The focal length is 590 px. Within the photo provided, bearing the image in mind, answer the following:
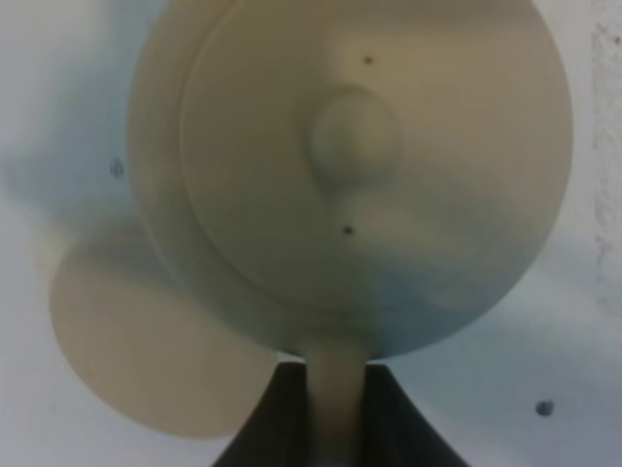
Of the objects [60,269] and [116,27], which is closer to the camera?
[116,27]

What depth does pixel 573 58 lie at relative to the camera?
178 millimetres

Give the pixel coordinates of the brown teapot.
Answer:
(350, 175)

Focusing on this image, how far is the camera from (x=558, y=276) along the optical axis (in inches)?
8.37

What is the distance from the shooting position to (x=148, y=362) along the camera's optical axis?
273 mm

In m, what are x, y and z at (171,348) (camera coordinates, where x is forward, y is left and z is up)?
(0.266, 0.062, -0.053)

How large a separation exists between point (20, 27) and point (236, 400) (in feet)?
0.575

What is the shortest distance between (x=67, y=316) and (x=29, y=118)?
9.3 cm

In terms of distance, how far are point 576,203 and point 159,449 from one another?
248mm

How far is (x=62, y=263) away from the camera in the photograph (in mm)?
268

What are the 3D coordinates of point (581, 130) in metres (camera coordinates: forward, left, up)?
(0.187, -0.085, 0.031)

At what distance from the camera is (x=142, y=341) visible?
26.8cm

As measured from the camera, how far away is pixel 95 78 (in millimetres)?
222

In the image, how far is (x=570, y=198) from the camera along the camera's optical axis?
19.8cm

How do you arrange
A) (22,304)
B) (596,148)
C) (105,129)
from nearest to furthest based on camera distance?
(596,148) → (105,129) → (22,304)

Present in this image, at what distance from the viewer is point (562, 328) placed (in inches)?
8.74

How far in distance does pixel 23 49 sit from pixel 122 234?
8.1 centimetres

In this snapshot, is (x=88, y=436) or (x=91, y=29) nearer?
(x=91, y=29)
